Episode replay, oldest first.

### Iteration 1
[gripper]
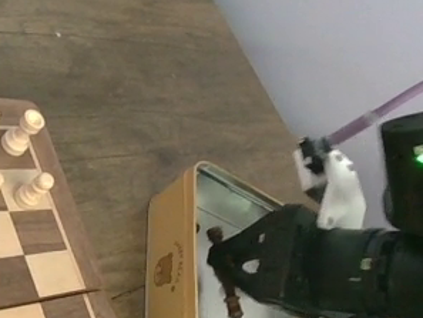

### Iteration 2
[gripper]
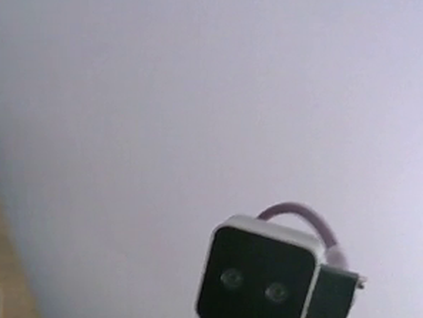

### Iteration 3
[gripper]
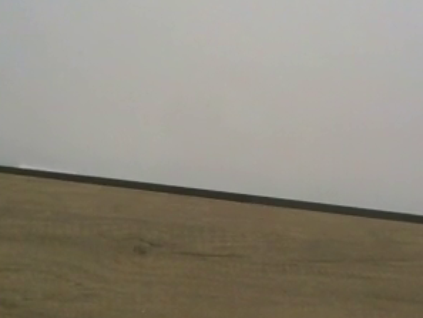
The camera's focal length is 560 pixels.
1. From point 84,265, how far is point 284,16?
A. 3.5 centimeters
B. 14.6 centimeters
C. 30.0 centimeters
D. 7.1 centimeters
C
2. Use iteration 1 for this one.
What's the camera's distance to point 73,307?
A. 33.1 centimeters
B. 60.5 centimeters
A
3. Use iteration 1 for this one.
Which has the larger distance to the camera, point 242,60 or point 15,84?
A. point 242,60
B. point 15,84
A
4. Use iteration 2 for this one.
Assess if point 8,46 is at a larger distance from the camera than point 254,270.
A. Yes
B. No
A
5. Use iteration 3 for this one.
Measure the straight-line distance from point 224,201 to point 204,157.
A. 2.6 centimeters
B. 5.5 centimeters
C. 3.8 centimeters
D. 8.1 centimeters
B
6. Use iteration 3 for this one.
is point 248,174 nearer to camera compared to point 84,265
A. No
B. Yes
A
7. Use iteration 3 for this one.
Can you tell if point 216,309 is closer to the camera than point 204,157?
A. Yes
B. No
A
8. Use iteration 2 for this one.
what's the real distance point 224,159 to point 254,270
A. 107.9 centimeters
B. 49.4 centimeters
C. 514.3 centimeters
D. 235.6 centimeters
B
